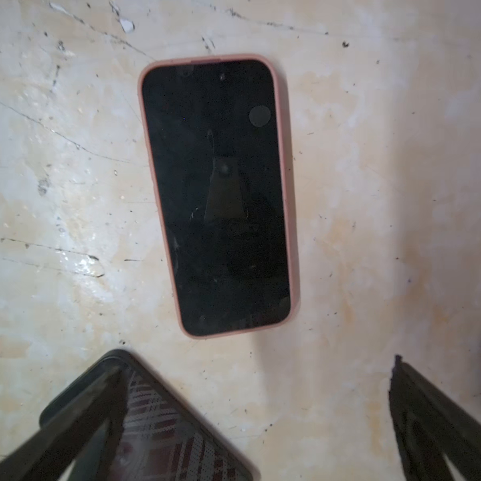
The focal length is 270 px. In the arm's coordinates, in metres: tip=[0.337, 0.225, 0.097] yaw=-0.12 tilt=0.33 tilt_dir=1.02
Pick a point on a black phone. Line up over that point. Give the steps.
Black phone: at (167, 433)
Going straight down, the gripper lands at: (236, 299)
Offset right in the image: about -0.049 m
Offset up in the image: about -0.089 m
Image right, in the arm's axes = (cos(yaw), sin(yaw)) = (cos(-0.12), sin(-0.12)) = (0.993, -0.120)
Image up, in the arm's axes = (-sin(yaw), cos(yaw)) = (0.120, 0.993)
Move = offset right * image right + offset up * image up = -0.049 * (0.993, -0.120) + (-0.089) * (0.120, 0.993) = (-0.059, -0.082) m
Goal = tip + move = (0.337, 0.225) + (-0.059, -0.082) = (0.278, 0.143) m
Distance to move = sqrt((-0.059)^2 + (-0.082)^2) = 0.101 m
Lined up to begin with (within 0.02 m)? 0.101 >= 0.02, so no
